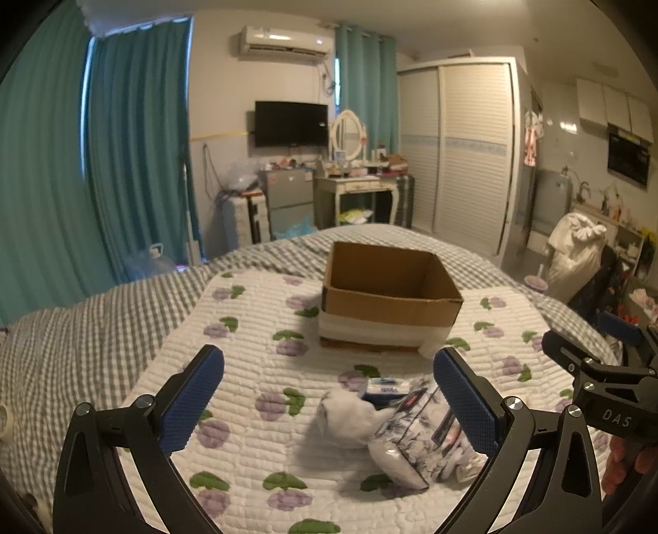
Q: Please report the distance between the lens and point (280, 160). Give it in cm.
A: 207
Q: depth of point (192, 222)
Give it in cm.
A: 193
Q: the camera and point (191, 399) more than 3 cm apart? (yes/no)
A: Yes.
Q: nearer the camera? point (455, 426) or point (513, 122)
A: point (455, 426)
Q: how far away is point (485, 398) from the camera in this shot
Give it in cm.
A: 6
